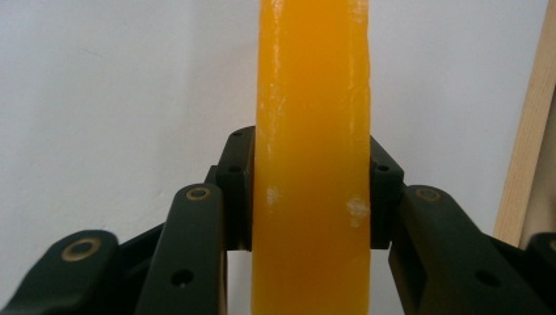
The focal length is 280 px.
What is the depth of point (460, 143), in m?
0.136
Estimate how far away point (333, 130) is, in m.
0.084
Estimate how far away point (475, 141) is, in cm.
13.6
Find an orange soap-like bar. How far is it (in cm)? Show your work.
Position in the image: (311, 239)
Edge pixels: (255, 157), (369, 157)
Size in pixels = 369 - 255 = 114 px
Real size: about 3.4 cm
Depth = focal length * real size / size in pixels = 280 * 3.4 / 114 = 8.4 cm
